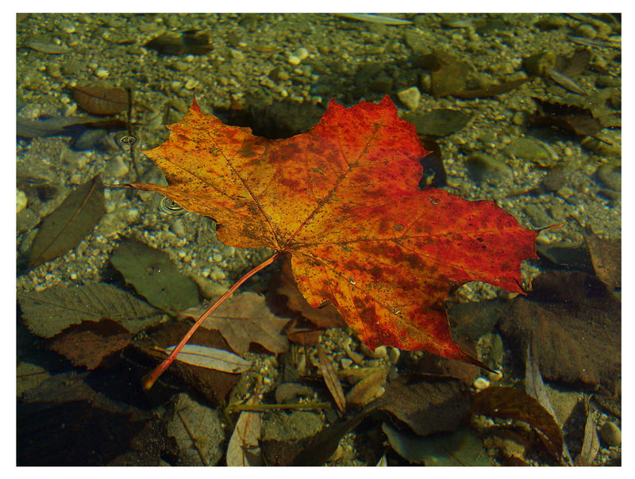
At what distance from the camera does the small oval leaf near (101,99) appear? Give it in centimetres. Its depth is about 32.5 cm.
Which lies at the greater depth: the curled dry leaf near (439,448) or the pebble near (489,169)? The more distant is the pebble.
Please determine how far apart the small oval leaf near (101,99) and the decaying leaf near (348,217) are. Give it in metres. 0.161 m
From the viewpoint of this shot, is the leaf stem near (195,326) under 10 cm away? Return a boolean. False
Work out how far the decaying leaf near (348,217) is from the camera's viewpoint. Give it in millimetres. Somewhere near 247 mm.
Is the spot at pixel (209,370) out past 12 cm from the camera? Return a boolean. True
